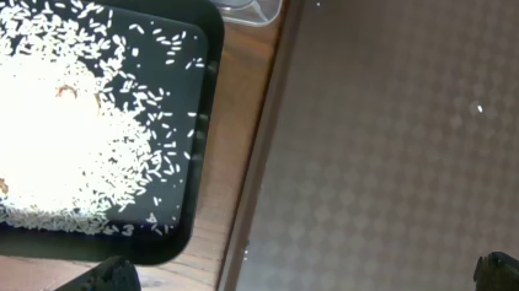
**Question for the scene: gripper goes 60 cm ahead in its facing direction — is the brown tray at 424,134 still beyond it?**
no

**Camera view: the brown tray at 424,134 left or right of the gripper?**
right

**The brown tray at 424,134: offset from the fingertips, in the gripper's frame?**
0.109 m right / 0.087 m down / 0.254 m forward

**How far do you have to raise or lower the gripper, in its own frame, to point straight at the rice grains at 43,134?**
0.053 m down

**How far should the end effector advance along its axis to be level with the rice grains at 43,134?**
0.184 m

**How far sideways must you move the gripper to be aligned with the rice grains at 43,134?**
0.187 m left

